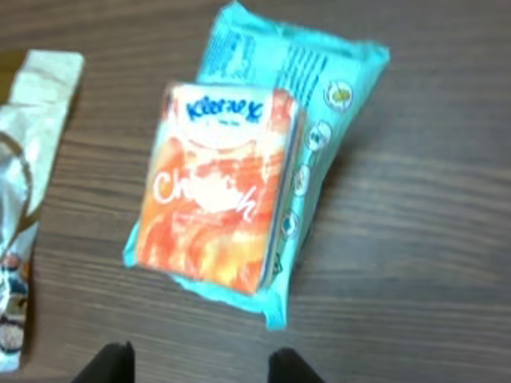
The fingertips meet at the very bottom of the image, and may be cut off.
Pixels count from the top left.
1. The teal bag near [262, 52], left of the hand or right of it?
Right
2. Tell me if the tool tip is pointed at the orange box near [227, 137] with no more than 0.041 metres of miss.
Yes
3. What's the z-distance of the teal bag near [262, 52] from the camera, in meters?
0.206 metres
4. As viewed from the wrist camera, by how much is the teal bag near [262, 52] above or below the gripper's line, in meters?
0.040 metres up
